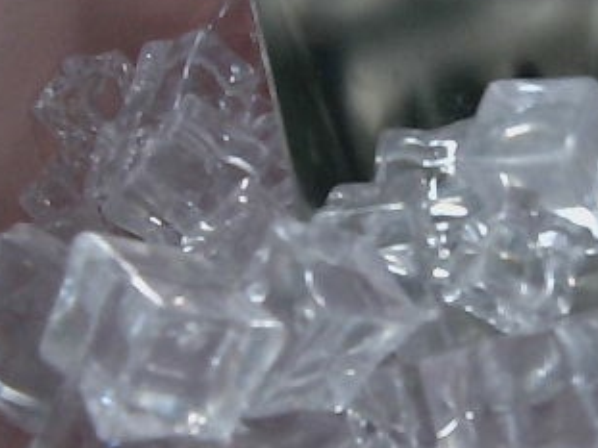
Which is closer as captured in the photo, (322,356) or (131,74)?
(322,356)

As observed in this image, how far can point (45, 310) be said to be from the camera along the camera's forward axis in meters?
0.151

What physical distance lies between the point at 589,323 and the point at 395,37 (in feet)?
0.309

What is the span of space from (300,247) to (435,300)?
2.4 cm

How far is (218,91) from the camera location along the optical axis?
20.8 cm

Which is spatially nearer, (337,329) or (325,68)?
(337,329)

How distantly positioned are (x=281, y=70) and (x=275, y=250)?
66mm

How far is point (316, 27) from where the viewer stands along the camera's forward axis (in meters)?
0.203

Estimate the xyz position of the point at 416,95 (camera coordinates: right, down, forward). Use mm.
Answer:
(26, -29, 198)

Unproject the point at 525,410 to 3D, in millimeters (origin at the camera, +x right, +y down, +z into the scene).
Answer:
(32, 26, 124)

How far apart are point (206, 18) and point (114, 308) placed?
115 mm

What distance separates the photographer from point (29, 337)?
153mm

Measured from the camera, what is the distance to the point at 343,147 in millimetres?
194

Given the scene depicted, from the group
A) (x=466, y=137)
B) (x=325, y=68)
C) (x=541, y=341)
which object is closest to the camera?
(x=541, y=341)

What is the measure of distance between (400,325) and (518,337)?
1.8 centimetres

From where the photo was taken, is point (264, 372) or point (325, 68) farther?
point (325, 68)

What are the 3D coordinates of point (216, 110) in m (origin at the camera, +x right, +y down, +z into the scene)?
(-0.018, -0.025, 0.203)

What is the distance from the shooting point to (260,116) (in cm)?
20.3

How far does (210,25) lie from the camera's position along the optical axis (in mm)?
237

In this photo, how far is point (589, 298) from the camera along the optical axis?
0.481 feet

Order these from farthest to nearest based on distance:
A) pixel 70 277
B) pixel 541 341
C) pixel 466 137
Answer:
pixel 466 137
pixel 70 277
pixel 541 341

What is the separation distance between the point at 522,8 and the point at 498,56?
1.4 centimetres

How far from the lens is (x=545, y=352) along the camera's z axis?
0.416 ft
